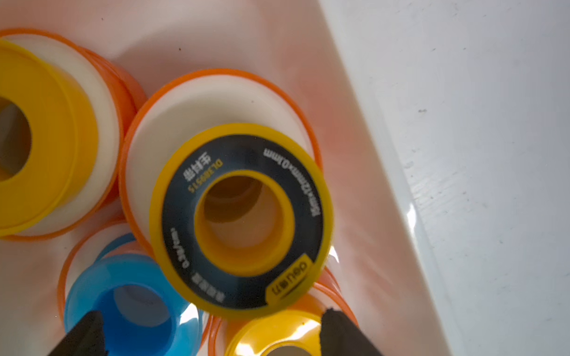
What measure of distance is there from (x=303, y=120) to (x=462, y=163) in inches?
4.18

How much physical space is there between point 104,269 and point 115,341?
3.2 centimetres

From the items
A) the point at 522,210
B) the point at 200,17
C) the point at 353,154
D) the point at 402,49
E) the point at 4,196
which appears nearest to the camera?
the point at 4,196

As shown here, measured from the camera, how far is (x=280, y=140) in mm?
92

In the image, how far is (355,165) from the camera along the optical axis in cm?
12.3

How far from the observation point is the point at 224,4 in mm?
141

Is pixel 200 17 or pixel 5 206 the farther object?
pixel 200 17

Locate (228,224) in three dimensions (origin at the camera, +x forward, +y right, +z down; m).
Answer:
(0.110, -0.020, 0.015)

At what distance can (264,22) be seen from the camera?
0.142m

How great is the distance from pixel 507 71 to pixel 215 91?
0.492ft

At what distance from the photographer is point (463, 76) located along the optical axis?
17.2 cm

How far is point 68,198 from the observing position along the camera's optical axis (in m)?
0.093

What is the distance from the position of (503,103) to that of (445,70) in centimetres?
3.2

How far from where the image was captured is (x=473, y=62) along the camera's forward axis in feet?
0.563

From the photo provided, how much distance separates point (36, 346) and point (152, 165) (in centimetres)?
9.6

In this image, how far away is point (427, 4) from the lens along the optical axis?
0.163 m

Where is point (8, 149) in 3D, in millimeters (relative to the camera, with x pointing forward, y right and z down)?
(92, -95, -9)

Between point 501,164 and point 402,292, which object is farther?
point 501,164

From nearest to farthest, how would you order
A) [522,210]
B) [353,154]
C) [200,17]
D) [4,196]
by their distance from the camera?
[4,196] < [353,154] < [200,17] < [522,210]

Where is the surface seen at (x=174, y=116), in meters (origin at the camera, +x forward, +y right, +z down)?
(0.103, -0.039, -0.020)

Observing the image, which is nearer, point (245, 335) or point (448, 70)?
point (245, 335)

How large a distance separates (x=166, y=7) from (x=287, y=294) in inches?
5.03

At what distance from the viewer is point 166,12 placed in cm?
13.7
